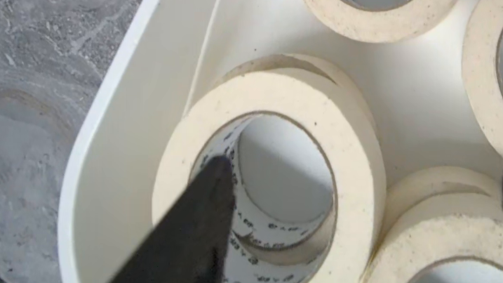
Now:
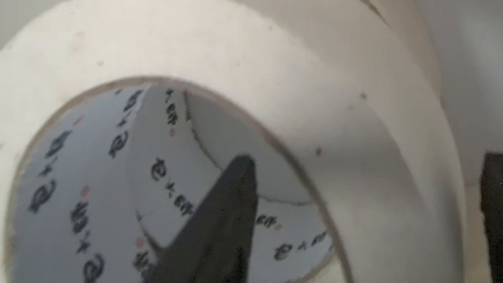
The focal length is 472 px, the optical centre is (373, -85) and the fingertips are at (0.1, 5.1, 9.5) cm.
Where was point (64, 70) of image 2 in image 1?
[212, 118]
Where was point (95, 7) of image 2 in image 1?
[225, 89]
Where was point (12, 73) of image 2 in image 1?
[188, 126]
